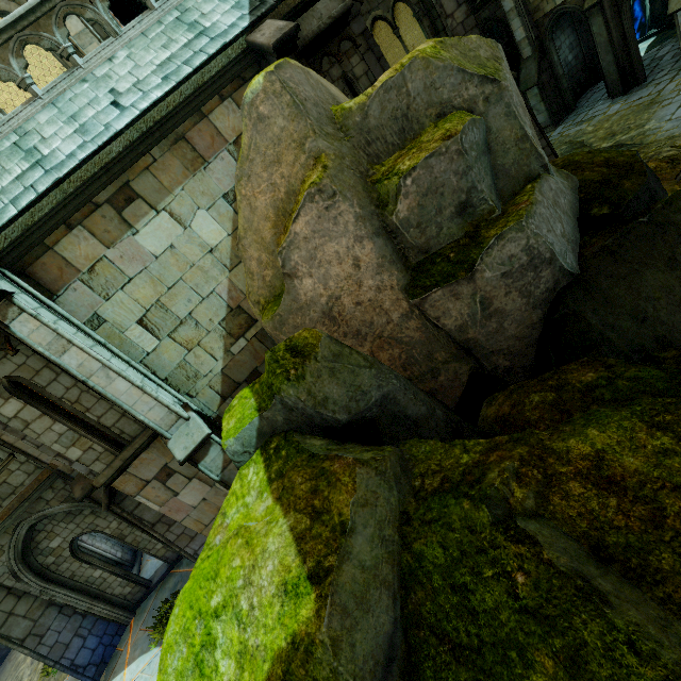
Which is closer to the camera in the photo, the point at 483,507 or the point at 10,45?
the point at 483,507

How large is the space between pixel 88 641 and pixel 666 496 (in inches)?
549

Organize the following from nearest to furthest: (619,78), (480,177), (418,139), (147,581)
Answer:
(480,177) → (418,139) → (147,581) → (619,78)

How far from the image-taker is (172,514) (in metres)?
8.10

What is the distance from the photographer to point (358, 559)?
2697 mm

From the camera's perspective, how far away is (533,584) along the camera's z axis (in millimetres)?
2133

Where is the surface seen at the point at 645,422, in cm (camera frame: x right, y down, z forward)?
(225, 61, 252)

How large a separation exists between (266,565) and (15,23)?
989cm

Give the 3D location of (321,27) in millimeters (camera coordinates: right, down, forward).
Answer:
(-403, -6787, 7375)

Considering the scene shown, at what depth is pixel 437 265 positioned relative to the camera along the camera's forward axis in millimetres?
5121

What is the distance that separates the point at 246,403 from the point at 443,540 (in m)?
3.03

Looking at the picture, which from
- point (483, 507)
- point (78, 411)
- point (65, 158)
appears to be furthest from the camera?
point (78, 411)

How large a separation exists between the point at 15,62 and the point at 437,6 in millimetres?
11188

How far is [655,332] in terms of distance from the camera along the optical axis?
492 cm

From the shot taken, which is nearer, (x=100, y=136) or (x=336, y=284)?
(x=336, y=284)

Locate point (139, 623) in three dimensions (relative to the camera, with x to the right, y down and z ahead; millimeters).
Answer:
(-5918, 8336, 10047)

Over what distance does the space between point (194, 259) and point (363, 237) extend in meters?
4.12

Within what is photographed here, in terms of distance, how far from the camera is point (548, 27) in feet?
51.1

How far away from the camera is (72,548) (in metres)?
9.62

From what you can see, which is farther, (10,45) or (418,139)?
(10,45)

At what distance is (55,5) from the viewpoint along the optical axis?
6402mm

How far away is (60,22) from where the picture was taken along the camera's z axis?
6488 millimetres

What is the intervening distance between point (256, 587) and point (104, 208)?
23.0 feet
